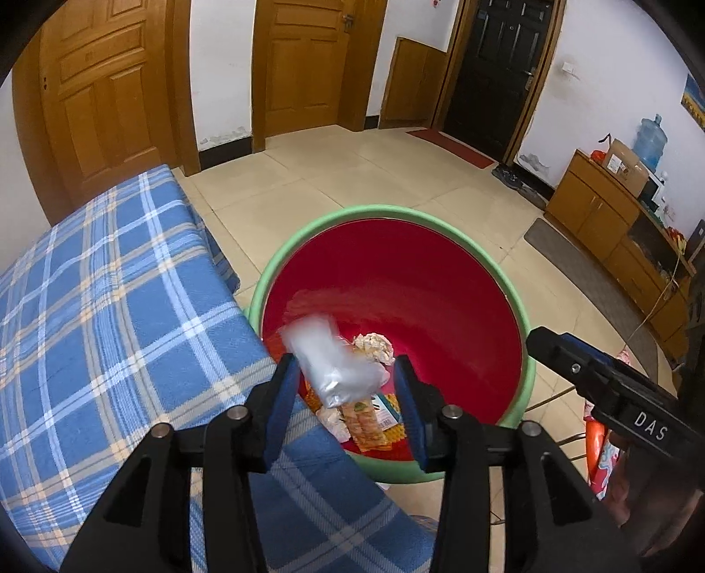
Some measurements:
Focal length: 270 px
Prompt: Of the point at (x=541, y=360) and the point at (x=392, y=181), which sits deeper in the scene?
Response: point at (x=392, y=181)

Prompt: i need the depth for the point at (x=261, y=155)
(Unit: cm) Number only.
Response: 145

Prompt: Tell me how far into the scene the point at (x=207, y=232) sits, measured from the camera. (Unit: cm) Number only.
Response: 38

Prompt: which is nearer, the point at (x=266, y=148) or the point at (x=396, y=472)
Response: point at (x=396, y=472)

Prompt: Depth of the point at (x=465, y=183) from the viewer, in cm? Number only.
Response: 157

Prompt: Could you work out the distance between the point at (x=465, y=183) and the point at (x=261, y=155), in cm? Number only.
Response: 131

